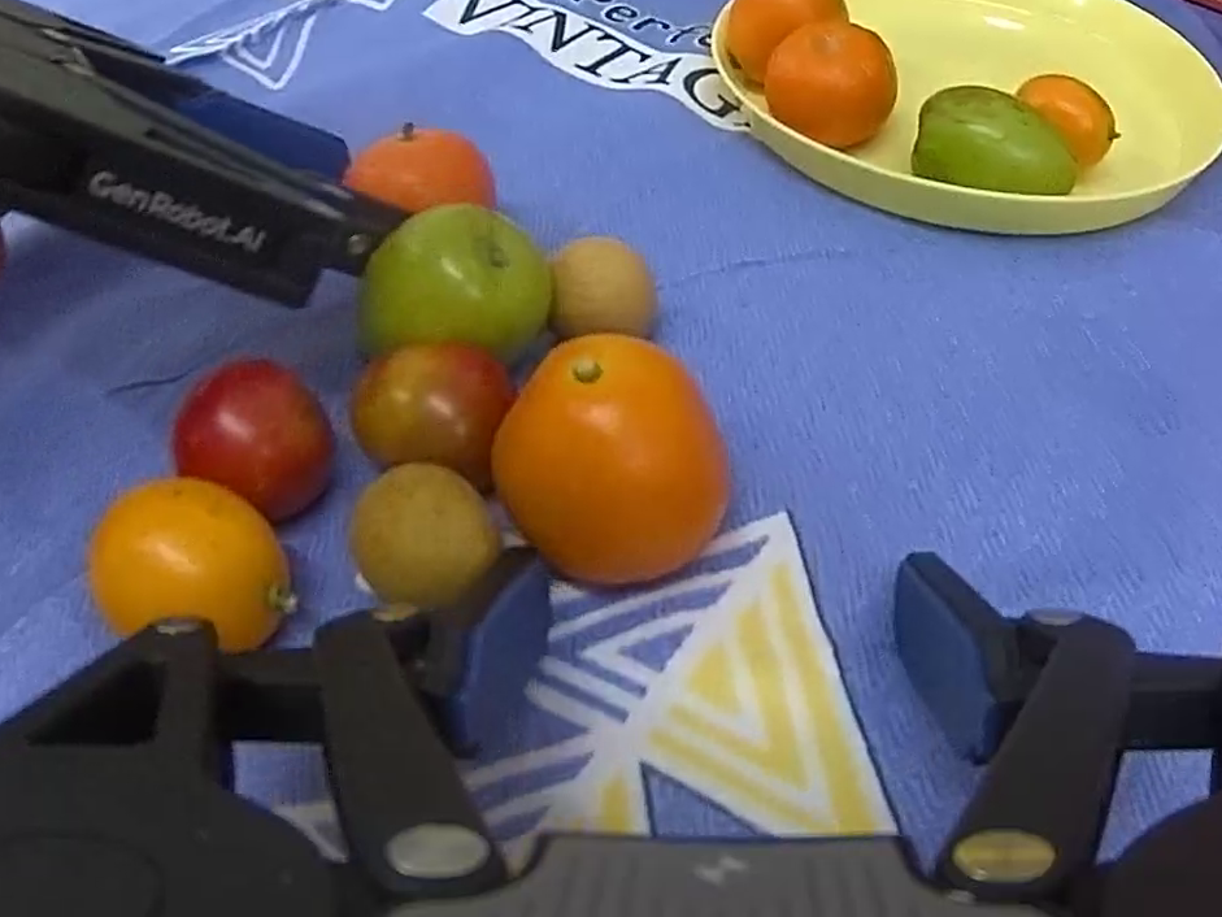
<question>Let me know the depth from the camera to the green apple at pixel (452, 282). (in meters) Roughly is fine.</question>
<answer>0.18 meters</answer>
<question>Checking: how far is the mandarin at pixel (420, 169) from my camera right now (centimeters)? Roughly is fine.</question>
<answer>23 centimeters</answer>
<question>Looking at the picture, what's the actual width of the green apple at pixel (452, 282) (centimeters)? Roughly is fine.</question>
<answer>4 centimeters</answer>
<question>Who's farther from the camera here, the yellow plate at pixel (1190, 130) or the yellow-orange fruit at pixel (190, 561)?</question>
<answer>the yellow plate</answer>
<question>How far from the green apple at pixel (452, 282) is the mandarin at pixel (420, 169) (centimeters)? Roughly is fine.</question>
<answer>6 centimeters</answer>
